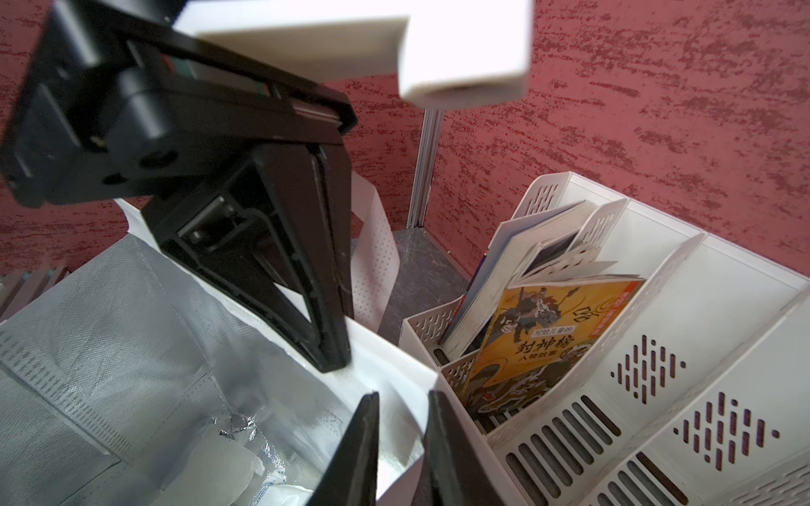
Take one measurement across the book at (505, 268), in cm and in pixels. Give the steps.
Physical size: about 23.4 cm
Edges: (445, 333), (565, 206)
Size in pixels = sqrt((565 - 445)^2 + (333 - 206)^2) = 175 px
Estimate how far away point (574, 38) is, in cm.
39.3
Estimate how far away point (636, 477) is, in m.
0.357
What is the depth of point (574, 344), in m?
0.333
